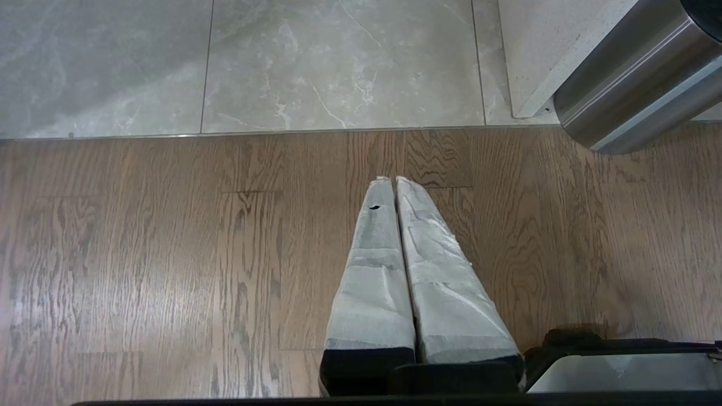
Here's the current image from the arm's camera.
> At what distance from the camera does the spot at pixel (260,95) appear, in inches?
31.8
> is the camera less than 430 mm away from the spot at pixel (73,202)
no
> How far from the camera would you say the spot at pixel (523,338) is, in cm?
68.6
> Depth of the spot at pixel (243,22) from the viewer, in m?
0.854
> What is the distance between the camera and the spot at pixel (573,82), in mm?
721
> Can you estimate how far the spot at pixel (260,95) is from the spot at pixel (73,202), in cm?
44.6
